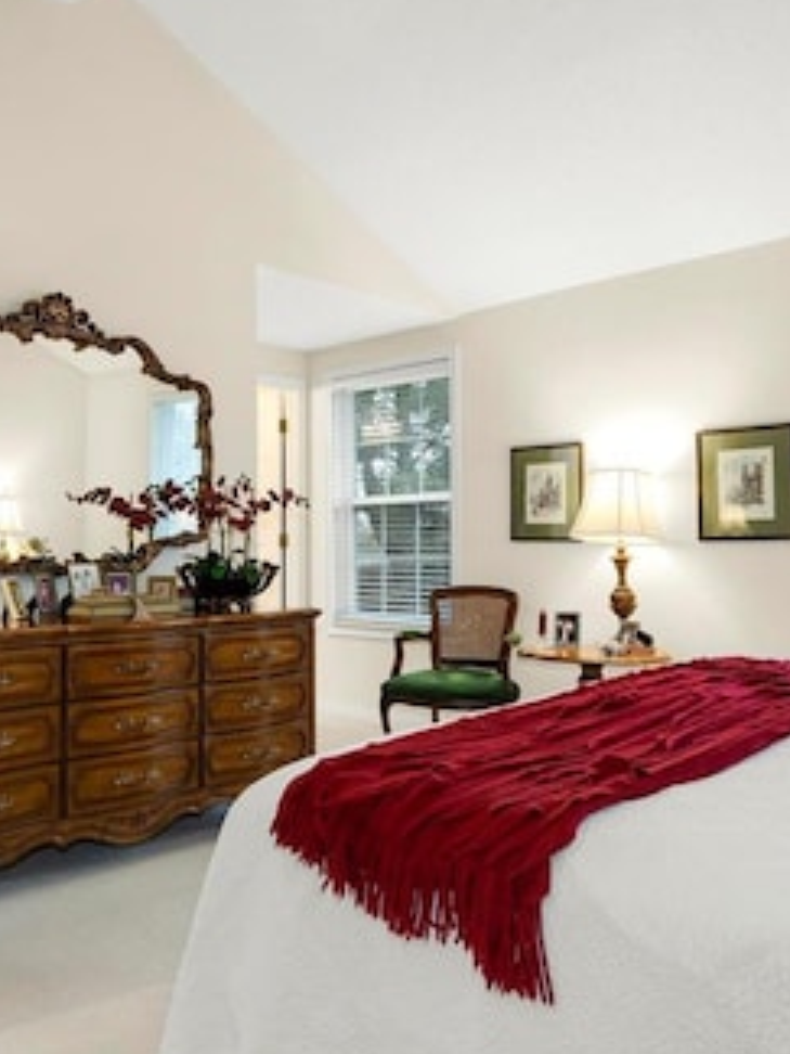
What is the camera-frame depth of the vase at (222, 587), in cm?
385.5
